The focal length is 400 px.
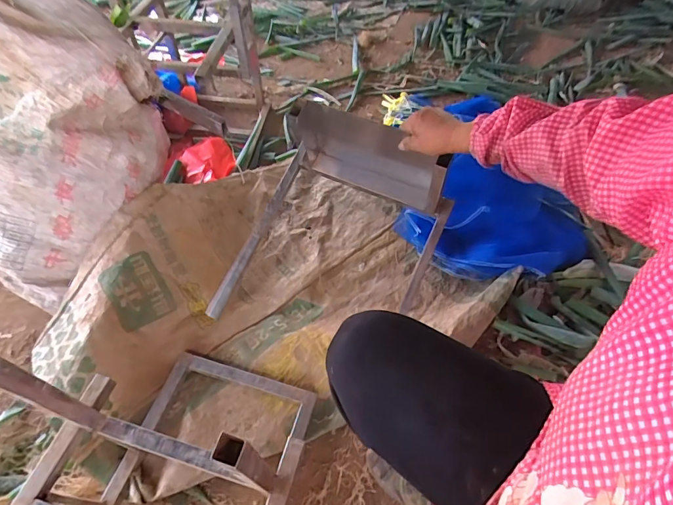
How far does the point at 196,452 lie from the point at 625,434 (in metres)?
0.526

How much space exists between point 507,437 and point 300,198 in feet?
2.821

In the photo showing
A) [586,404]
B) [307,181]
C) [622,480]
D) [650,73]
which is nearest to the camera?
[622,480]

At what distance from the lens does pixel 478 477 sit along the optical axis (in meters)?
0.391

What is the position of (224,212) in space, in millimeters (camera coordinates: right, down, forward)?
(-300, -108, 1070)

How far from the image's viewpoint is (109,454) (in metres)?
0.717

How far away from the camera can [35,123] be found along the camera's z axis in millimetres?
746

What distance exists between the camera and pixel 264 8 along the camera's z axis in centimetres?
209.9

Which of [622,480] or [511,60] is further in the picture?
[511,60]

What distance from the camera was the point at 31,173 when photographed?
0.806 meters

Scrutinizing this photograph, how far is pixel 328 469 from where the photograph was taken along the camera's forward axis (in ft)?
2.387

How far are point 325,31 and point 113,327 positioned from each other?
1.731 m

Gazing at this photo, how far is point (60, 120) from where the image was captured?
0.759 metres

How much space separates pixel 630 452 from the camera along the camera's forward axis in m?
0.225

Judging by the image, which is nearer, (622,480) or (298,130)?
(622,480)

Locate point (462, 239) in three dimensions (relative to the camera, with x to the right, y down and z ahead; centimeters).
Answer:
(31.2, -3.3, 98.6)

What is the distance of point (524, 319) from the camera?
85.1 centimetres

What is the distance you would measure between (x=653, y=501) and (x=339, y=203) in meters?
1.023

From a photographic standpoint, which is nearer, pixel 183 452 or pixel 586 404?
pixel 586 404

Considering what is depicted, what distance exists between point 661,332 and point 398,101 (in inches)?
49.75

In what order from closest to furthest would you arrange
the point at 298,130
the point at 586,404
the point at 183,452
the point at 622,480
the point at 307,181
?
the point at 622,480
the point at 586,404
the point at 183,452
the point at 298,130
the point at 307,181

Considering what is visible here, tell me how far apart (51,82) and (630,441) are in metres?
0.914

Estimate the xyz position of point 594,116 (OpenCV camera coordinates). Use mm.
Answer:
(273, -144, 422)
